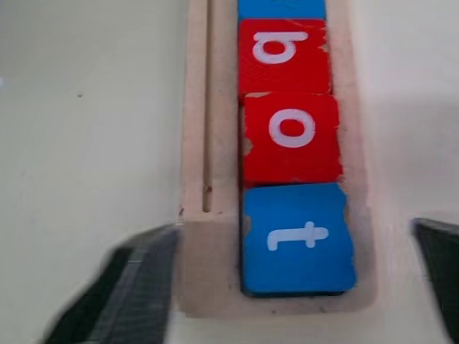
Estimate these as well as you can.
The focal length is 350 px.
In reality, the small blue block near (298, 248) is 3 cm wide.
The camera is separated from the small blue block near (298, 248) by 10 cm.
